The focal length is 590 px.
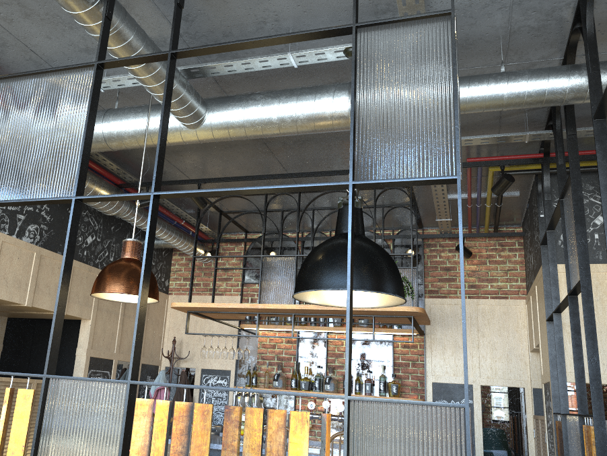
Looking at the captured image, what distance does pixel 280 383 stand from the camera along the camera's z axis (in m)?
6.66

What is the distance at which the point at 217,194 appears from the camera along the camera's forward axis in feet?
6.85

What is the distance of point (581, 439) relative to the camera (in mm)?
3429

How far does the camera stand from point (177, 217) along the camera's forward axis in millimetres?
6488

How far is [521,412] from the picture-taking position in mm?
6134

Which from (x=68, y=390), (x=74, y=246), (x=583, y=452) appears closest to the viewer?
(x=68, y=390)

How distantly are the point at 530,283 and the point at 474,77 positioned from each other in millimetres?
3321

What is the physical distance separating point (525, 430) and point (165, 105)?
5295 mm

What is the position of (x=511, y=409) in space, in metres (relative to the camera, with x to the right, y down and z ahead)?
(2.05, 1.79, 6.16)

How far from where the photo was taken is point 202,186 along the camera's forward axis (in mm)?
5796

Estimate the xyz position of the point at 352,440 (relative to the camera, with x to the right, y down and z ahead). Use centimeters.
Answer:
(14, 61, 174)

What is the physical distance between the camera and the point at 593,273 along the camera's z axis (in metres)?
4.73

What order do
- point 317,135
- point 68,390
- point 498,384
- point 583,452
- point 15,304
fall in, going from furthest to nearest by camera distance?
point 498,384 > point 15,304 > point 317,135 > point 583,452 > point 68,390

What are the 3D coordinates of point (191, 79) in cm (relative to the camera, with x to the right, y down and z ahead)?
(-73, -96, 377)

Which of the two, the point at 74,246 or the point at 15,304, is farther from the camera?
the point at 15,304

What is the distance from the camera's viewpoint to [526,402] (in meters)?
6.14

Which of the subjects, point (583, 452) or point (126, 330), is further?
point (126, 330)

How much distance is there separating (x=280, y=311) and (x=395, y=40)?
3676 millimetres

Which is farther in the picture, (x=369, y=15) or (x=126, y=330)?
(x=126, y=330)

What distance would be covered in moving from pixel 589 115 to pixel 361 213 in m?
2.13

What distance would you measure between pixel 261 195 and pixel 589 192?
2882 millimetres

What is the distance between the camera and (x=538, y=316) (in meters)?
5.29

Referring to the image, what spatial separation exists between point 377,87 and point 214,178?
3.27m
